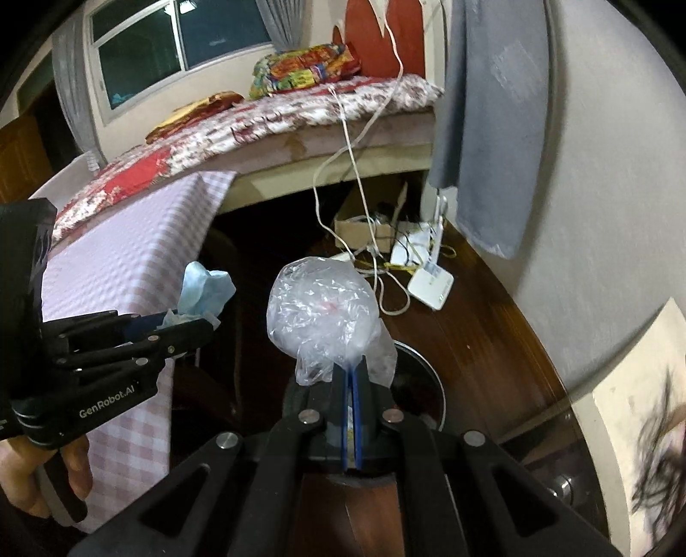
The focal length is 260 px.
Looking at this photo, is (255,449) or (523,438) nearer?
(255,449)

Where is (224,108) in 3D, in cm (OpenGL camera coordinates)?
(-59.1, 89.7, -92.6)

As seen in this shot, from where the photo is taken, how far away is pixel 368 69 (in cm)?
90.4

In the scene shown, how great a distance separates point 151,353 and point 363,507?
21.61 inches

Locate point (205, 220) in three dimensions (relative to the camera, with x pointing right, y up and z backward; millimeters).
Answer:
(-319, 167, -516)

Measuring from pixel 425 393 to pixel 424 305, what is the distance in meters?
0.371

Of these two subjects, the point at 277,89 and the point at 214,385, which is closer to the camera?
the point at 214,385

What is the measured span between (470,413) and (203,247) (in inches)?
32.48

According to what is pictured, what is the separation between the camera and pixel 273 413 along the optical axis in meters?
0.579

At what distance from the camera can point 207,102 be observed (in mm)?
872

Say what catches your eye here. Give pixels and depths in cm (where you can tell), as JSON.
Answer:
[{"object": "bin", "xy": [422, 386], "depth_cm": 42.0}, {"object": "crumpled clear plastic bag", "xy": [322, 313]}, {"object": "mask", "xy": [204, 289], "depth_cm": 14.8}, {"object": "bed", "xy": [279, 116], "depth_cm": 55.3}]

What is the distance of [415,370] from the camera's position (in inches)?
16.50

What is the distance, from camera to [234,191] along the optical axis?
2.213ft

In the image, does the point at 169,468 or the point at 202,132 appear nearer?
the point at 169,468

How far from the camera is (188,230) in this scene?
43.8cm

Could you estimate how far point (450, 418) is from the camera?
0.538 metres

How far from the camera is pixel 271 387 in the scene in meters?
0.627

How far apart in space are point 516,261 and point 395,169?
1.526 feet
